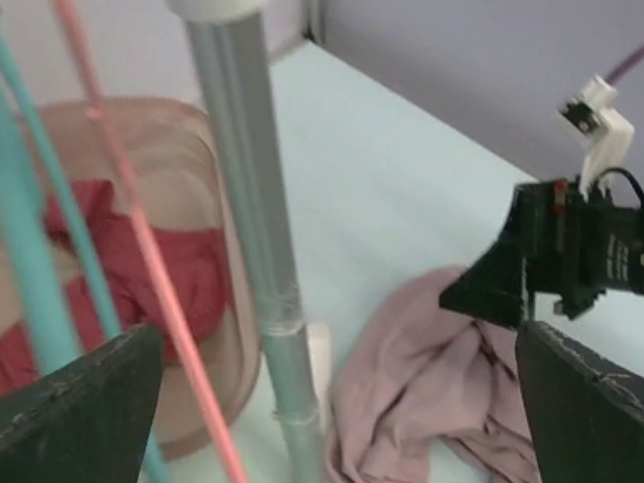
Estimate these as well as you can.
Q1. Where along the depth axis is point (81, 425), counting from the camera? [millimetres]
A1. Roughly 103 mm.

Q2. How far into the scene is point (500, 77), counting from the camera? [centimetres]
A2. Roughly 82.9 cm.

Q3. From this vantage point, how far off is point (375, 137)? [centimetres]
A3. Roughly 86.3 cm.

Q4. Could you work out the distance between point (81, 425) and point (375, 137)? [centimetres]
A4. Roughly 78.5 cm.

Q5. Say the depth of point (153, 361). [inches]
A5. Roughly 5.6 in.

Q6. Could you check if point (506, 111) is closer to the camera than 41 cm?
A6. No.

